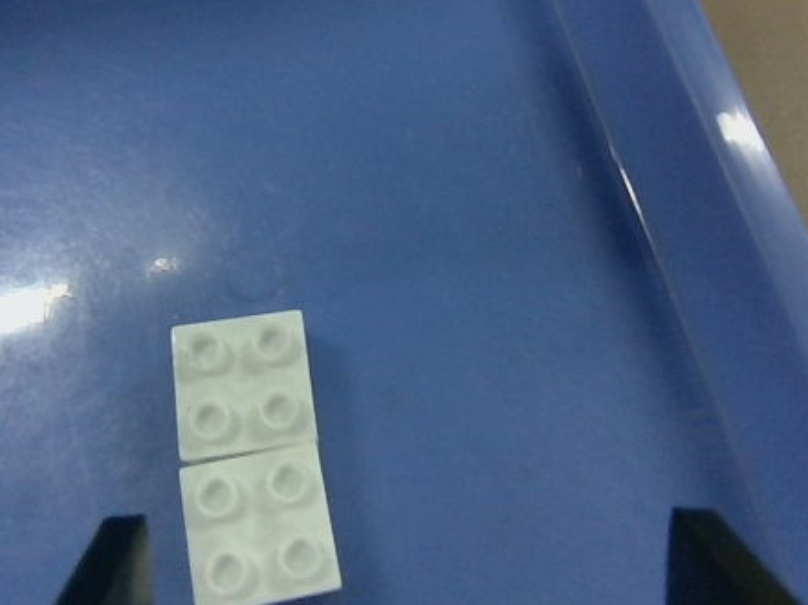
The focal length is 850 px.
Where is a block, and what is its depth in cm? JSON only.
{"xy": [261, 547], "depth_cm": 19.0}
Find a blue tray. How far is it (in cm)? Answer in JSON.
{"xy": [360, 59], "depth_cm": 25.9}
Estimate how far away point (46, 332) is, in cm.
22.7
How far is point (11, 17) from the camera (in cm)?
26.4
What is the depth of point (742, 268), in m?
0.207
